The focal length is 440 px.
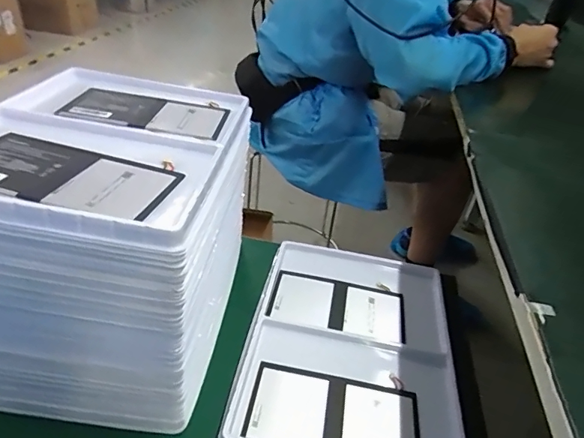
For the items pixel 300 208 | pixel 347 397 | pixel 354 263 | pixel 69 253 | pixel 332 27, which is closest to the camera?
pixel 69 253

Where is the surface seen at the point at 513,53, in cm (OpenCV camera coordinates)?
(39.9, -29.8, 80.3)

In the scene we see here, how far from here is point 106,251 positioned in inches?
12.80

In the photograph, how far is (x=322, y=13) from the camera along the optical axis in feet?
2.728

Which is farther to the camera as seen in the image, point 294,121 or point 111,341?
point 294,121

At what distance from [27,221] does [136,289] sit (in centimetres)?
9.1

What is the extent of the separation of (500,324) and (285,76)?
957 mm

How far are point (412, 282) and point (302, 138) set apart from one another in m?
0.477

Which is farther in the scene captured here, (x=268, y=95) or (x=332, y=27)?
(x=268, y=95)

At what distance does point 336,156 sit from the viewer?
100.9 centimetres

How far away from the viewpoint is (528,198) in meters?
0.857

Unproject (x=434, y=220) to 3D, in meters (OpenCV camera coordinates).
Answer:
(0.477, 0.004, 1.491)

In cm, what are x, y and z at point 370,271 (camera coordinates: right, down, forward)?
(11.9, 8.0, 67.2)

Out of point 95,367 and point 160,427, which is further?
point 160,427

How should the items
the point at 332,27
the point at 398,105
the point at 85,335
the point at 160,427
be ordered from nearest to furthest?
the point at 85,335 < the point at 160,427 < the point at 332,27 < the point at 398,105

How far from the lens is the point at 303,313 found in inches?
22.39

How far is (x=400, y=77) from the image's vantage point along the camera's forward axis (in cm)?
70.5

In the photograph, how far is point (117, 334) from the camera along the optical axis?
14.45 inches

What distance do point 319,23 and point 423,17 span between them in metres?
0.223

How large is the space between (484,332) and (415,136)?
2.164ft

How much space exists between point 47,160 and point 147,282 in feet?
0.493

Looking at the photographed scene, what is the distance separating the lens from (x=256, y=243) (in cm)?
70.5

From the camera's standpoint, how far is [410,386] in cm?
50.1
